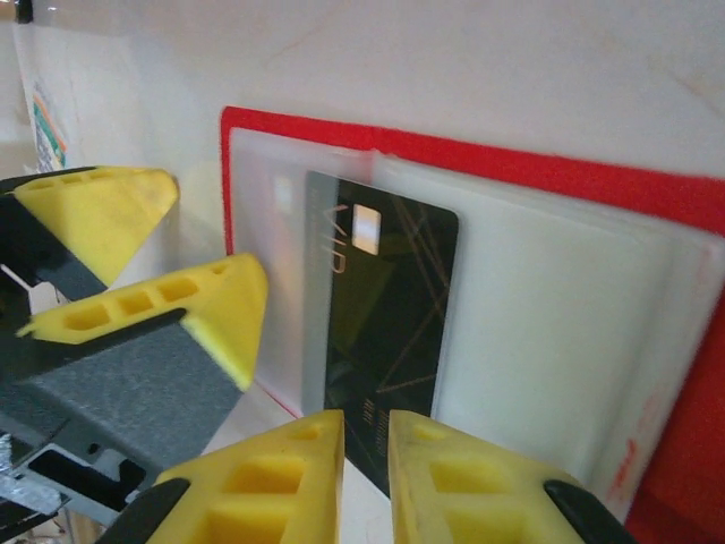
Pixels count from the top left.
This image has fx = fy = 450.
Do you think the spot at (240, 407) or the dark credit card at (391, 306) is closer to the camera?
The dark credit card at (391, 306).
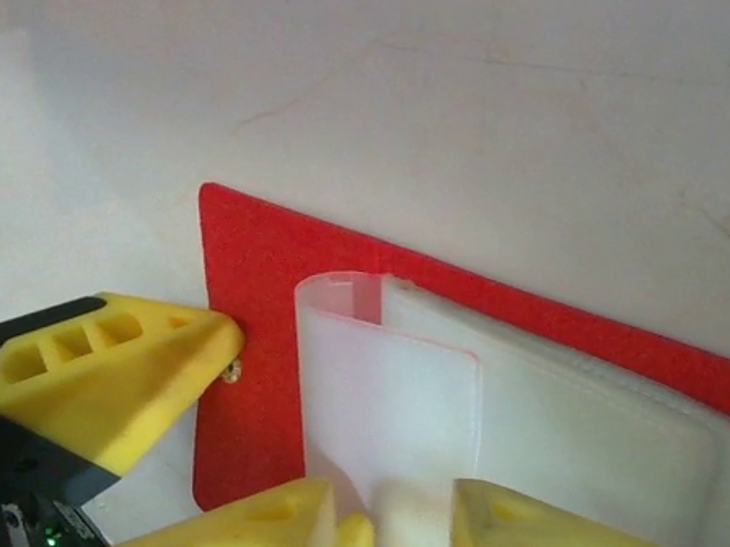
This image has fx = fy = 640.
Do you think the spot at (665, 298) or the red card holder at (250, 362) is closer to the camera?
The spot at (665, 298).
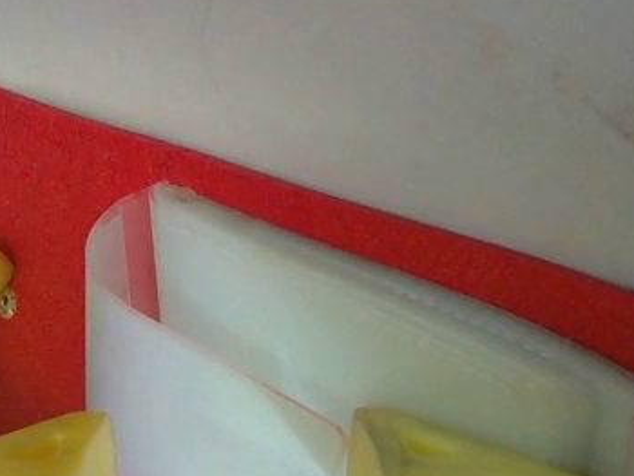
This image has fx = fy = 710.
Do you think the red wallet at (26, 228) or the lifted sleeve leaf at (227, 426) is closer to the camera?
The lifted sleeve leaf.
